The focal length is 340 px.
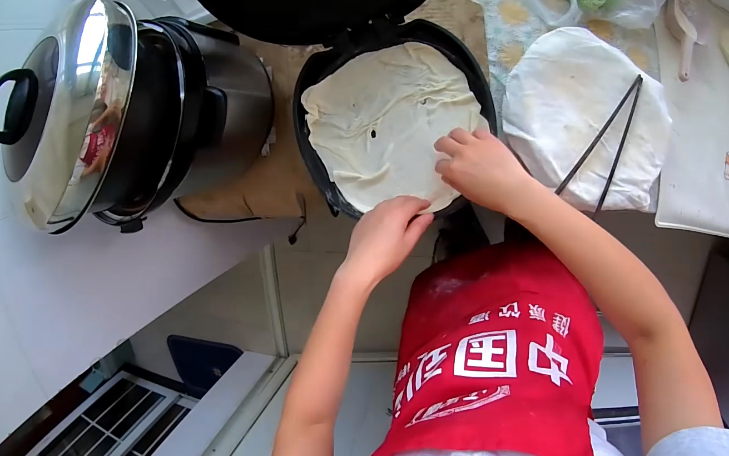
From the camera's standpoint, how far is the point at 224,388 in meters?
1.311

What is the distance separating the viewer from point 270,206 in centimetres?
63.1

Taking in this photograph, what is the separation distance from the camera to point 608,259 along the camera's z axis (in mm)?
277

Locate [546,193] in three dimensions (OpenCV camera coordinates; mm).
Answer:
(190, -41, 324)

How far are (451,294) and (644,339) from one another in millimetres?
395

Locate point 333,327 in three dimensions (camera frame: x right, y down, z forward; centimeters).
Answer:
(-3.5, 11.0, 37.0)

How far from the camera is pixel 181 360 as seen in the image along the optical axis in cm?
187.7

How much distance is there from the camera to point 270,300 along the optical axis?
5.098 feet

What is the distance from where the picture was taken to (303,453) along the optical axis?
12.33 inches

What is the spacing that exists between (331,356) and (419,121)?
1.103 ft

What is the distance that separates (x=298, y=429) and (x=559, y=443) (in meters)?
0.276

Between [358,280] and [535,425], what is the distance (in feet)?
0.786

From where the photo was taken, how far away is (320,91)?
1.600 ft

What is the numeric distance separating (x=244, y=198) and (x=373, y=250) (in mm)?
348

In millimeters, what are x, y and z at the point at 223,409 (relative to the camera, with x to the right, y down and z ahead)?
(-588, 724, 1173)

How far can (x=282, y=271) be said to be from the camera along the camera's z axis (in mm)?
1522

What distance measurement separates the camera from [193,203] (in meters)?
0.646

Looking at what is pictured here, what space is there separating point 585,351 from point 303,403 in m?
0.395
